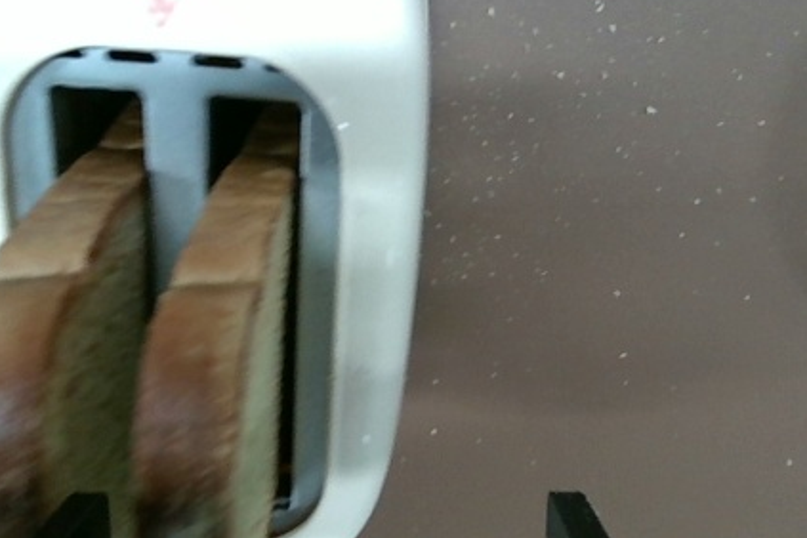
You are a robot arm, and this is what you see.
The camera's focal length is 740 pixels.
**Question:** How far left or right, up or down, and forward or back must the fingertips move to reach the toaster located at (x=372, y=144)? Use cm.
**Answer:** right: 0.9 / up: 8.1 / forward: 3.2

